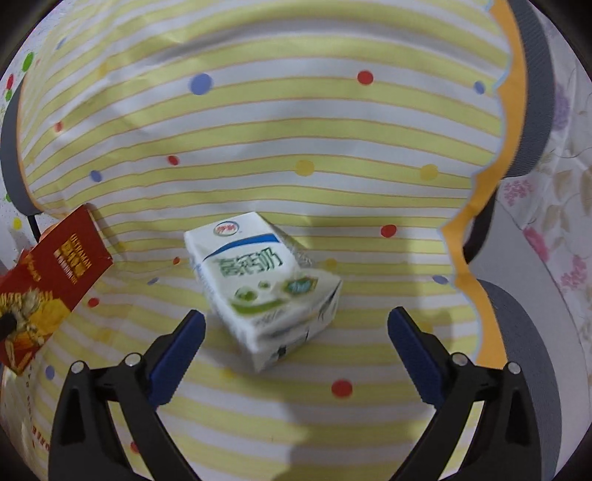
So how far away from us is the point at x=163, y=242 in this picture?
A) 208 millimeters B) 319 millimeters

A)

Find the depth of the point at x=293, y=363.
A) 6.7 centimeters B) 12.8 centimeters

B)

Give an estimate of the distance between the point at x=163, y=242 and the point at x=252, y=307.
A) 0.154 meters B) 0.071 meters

A)

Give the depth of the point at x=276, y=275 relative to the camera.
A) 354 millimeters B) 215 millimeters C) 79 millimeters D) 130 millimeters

D)

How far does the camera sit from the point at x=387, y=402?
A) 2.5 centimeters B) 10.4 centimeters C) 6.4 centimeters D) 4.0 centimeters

B)

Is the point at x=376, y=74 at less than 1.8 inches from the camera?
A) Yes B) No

B)

